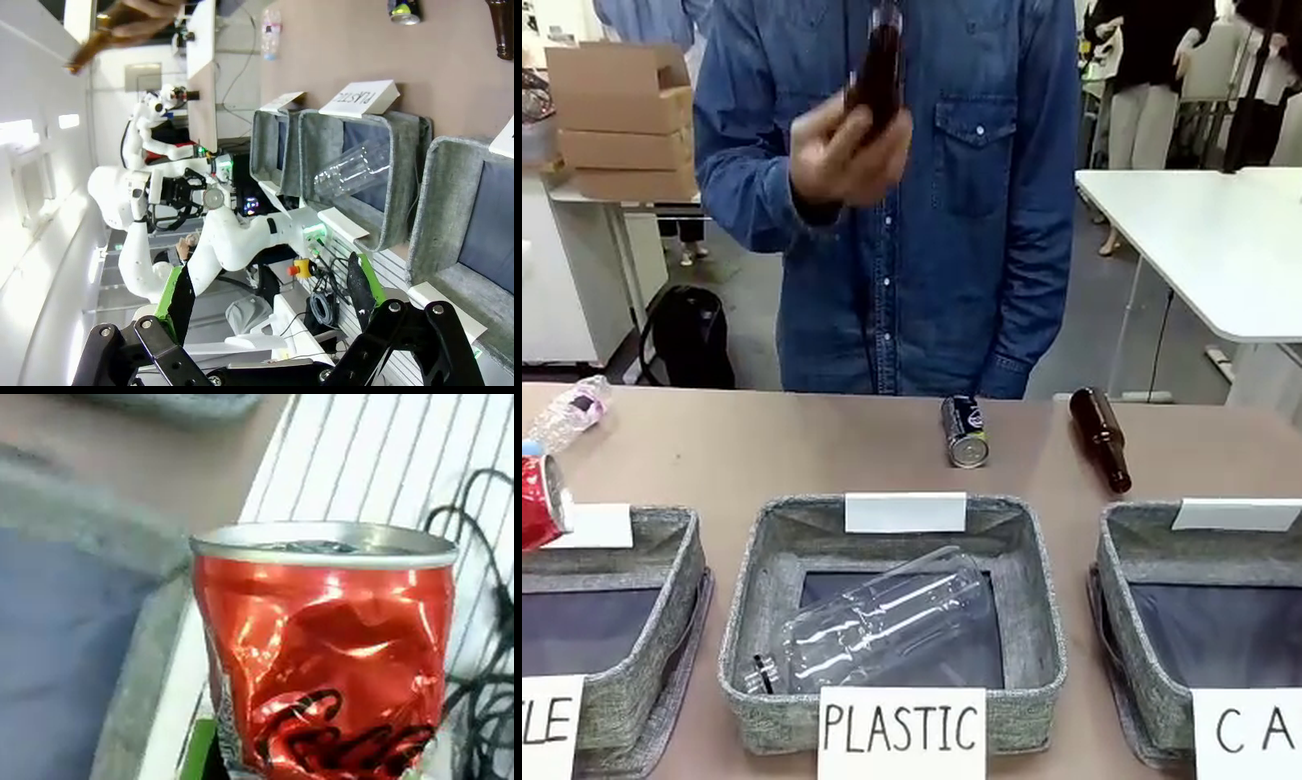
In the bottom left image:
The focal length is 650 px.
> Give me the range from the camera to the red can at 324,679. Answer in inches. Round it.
Approximately 4 in
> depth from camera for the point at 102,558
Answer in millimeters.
Approximately 386 mm
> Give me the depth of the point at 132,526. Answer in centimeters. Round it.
Approximately 30 cm
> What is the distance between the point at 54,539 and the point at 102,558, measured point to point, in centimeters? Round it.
Approximately 3 cm
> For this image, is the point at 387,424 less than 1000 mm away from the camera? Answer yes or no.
Yes
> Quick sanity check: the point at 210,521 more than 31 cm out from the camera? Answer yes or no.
Yes
